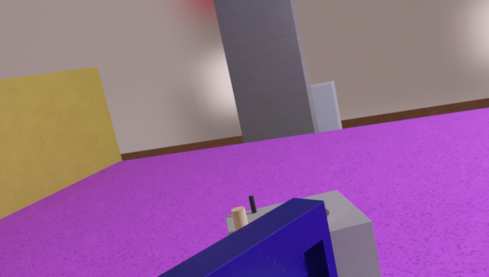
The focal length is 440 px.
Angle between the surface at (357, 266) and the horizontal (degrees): 90
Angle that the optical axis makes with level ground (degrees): 10
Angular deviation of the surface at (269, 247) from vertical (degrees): 0
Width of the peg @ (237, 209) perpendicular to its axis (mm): 10
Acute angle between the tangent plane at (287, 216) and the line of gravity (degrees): 90
